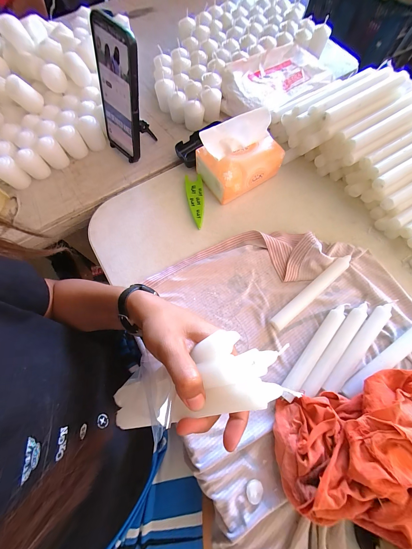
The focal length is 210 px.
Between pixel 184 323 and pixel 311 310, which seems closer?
pixel 184 323

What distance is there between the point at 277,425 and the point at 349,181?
39.5 cm

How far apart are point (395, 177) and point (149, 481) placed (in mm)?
636

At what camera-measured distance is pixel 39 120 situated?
385mm

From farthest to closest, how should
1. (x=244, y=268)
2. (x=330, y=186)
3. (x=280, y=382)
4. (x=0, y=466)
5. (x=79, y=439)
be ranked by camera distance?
(x=330, y=186) → (x=244, y=268) → (x=280, y=382) → (x=79, y=439) → (x=0, y=466)

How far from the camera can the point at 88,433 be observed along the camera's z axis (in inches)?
10.06

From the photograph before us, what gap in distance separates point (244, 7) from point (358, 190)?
54.3cm

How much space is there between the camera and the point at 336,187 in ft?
1.270

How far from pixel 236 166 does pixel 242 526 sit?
462mm

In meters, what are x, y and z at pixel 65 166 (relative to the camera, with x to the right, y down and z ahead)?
(-0.265, -0.203, 0.402)

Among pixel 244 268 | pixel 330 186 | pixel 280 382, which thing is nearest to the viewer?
pixel 280 382

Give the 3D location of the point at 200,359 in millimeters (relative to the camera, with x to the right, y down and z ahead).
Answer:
(-4, 68, 171)

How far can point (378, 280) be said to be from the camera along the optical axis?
1.081ft

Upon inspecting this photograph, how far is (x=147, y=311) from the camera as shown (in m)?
0.209

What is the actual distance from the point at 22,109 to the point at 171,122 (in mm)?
274

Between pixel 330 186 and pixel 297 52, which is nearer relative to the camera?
pixel 330 186

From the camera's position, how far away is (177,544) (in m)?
0.343

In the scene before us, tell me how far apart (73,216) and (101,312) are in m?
0.222

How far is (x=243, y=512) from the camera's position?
0.245 meters

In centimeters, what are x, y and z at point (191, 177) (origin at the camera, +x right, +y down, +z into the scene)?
(-2.6, -17.8, 39.2)

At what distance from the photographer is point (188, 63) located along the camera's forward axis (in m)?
0.437

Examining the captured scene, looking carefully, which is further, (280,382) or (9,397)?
(280,382)

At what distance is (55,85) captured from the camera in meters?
0.402
